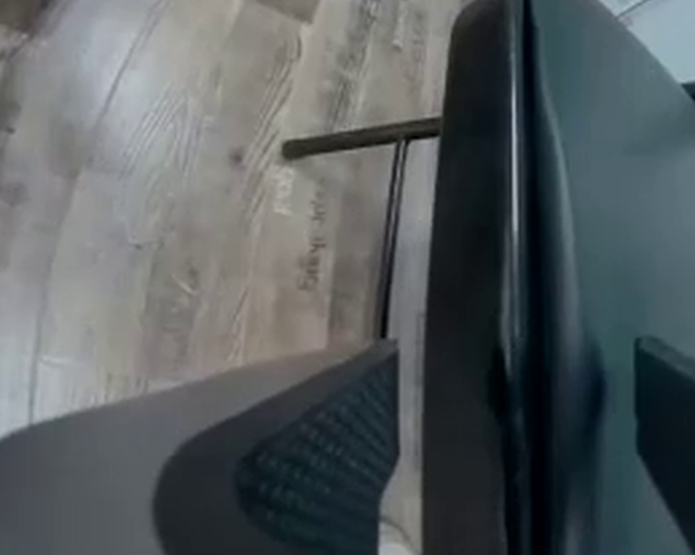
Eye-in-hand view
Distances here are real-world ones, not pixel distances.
est. distance the spot at pixel (317, 205) to the spot at pixel (307, 328)	14.9 cm
the spot at pixel (382, 97) range from camera	57.4 cm
the spot at pixel (165, 274) depth value	45.1 cm
sensor-to-spot at pixel (328, 44) distance	54.5 cm
estimated 3D distance, the spot at pixel (234, 148) to the spot at pixel (382, 97)	23.0 cm
the spot at pixel (307, 328) z-depth	51.0 cm
nearer to lens (the spot at pixel (317, 205) / the spot at pixel (194, 336))	The spot at pixel (194, 336)
